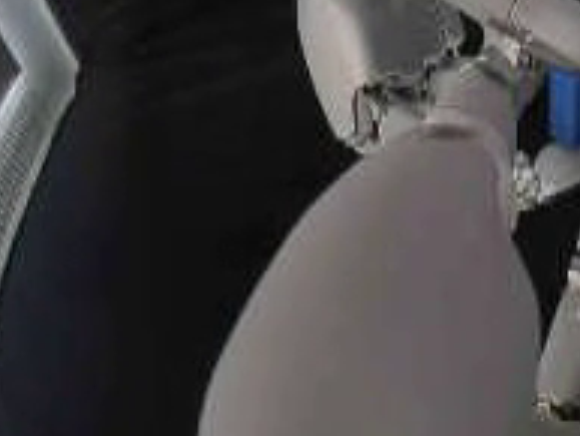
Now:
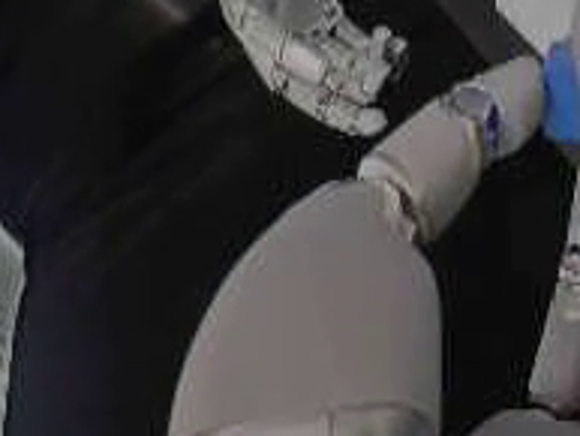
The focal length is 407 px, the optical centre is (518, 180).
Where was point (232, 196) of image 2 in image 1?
[293, 100]
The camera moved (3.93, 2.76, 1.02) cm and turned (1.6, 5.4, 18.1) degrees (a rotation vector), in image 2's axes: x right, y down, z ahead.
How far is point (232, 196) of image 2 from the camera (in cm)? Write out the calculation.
In image 1: (293, 100)
Lens distortion: too large to triangulate
Depth ~ 88.0 cm
